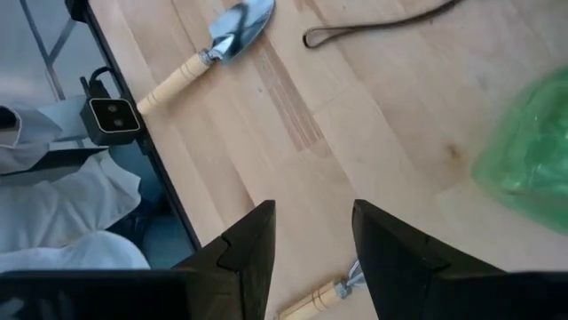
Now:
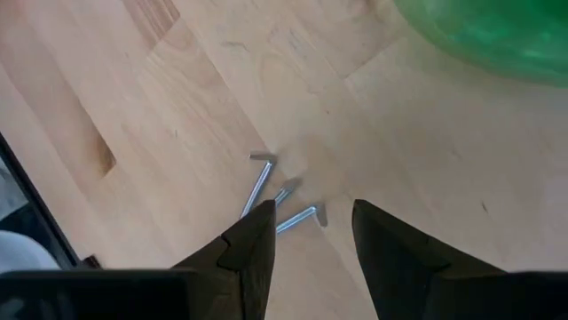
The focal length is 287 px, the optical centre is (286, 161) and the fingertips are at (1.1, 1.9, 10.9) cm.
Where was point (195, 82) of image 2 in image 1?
[327, 178]
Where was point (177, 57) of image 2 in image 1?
[317, 160]
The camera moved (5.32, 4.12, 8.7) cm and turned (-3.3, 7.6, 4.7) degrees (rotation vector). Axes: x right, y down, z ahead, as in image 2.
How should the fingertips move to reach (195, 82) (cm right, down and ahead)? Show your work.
Same point in image 1: (327, 178)
Lens distortion: small
Without the rotation = (327, 178) rotated by (3.3, -7.6, -4.7) degrees = (289, 160)
Shift in x = 289 - 195 = 94 px
Pixels from centre = 289 - 286 = 3 px
Depth = (focal length * move right - pixels from centre * move ahead) / shift = (287 * 5.32 - 3 * 8.7) / 94 = (1526.84 - 26.1) / 94 = 1500.74 / 94 = 16.0 cm
Right of the camera = (x - centre x) * depth / focal length = (195 - 286) * 16.0 / 287 = -5.1 cm
Down from the camera = (y - centre y) * depth / focal length = (82 - 161) * 16.0 / 287 = -4.4 cm
Offset = (right, down, depth) - fingertips = (-5.1, -4.4, 16.0) - (1.1, 1.9, 10.9) = (-6.2, -6.3, 5.1) cm
Would the fingertips close on that exact spot? no
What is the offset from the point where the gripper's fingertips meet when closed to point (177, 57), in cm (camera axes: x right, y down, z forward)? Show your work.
Same point in image 1: (317, 160)
Lens distortion: small
Without the rotation = (317, 160) rotated by (3.3, -7.6, -4.7) degrees = (278, 143)
Shift in x = 278 - 177 = 101 px
Pixels from centre = 278 - 286 = -8 px
Depth = (focal length * move right - pixels from centre * move ahead) / shift = (287 * 5.32 - (-8) * 8.7) / 101 = (1526.84 - (-69.6)) / 101 = 1596.44 / 101 = 15.8 cm
Right of the camera = (x - centre x) * depth / focal length = (177 - 286) * 15.8 / 287 = -6.0 cm
Down from the camera = (y - centre y) * depth / focal length = (57 - 161) * 15.8 / 287 = -5.7 cm
Offset = (right, down, depth) - fingertips = (-6.0, -5.7, 15.8) - (1.1, 1.9, 10.9) = (-7.1, -7.6, 4.9) cm
Would the fingertips close on that exact spot? no
